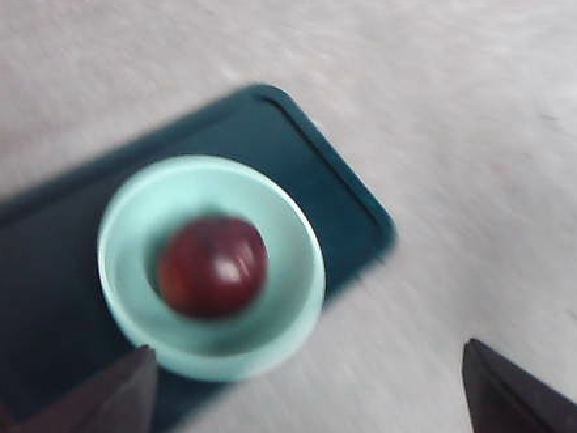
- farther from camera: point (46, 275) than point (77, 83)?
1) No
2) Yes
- 1
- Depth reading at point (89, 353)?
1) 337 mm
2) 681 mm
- 1
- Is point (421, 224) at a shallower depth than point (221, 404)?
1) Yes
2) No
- 2
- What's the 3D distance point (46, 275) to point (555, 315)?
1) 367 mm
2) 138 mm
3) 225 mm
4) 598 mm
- 1
